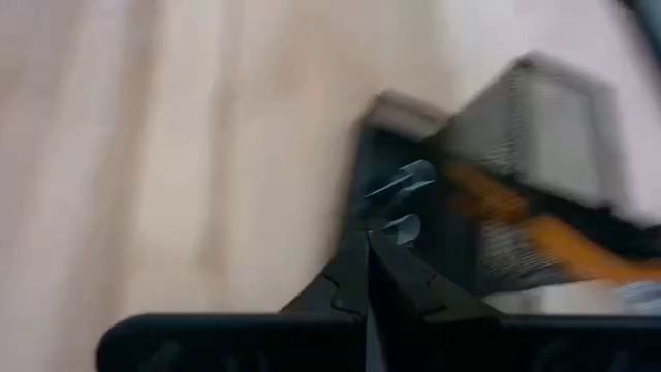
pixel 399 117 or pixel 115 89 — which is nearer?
pixel 115 89

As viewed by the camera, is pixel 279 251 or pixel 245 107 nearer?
pixel 279 251

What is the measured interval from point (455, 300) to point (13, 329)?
0.190 metres

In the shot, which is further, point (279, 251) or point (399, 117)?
point (399, 117)

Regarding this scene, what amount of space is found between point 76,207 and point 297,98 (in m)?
0.145

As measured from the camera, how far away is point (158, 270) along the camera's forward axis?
0.564 feet

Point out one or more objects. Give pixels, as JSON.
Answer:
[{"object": "organizer", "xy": [490, 136]}]

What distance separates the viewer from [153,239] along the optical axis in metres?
0.176

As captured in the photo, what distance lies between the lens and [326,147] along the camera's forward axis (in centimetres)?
22.9

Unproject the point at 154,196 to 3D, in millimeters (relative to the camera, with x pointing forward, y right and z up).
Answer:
(184, -98, -5)

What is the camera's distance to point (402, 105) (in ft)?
0.850

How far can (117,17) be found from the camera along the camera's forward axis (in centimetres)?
21.4

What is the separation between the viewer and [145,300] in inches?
6.51

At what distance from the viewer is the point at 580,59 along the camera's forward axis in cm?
37.1

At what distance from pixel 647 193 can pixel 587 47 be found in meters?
0.181

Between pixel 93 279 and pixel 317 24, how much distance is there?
0.230 metres

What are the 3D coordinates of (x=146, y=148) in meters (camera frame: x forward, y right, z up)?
(0.192, -0.107, 0.023)

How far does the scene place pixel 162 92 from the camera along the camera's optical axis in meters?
0.206
